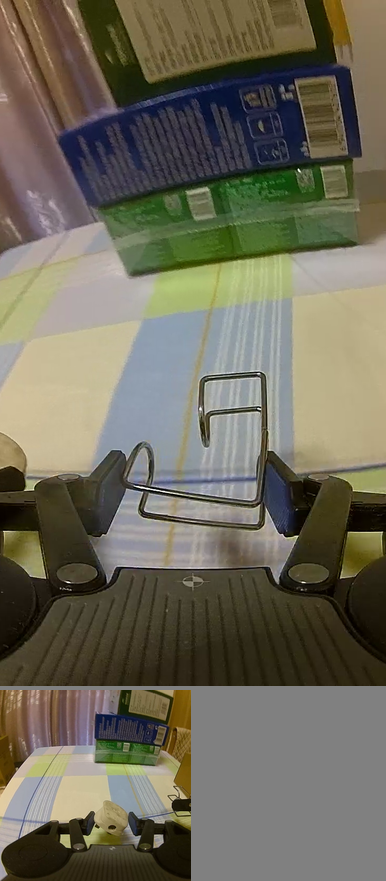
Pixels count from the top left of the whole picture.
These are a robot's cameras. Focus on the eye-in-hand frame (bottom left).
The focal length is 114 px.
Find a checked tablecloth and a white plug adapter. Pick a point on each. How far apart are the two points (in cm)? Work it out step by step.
Checked tablecloth: at (78, 789), depth: about 30.3 cm
White plug adapter: at (111, 819), depth: about 12.9 cm
Offset in the image plane: about 9.7 cm
Depth offset = 30.3 - 12.9 = 17.4 cm
Straight-line distance = sqrt(offset in the image plane^2 + depth offset^2) = sqrt(9.7^2 + 17.4^2) = 19.9 cm
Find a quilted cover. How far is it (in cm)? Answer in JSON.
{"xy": [189, 741], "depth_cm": 59.0}
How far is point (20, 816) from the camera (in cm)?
19.9
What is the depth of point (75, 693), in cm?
89.6
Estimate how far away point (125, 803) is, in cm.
28.5
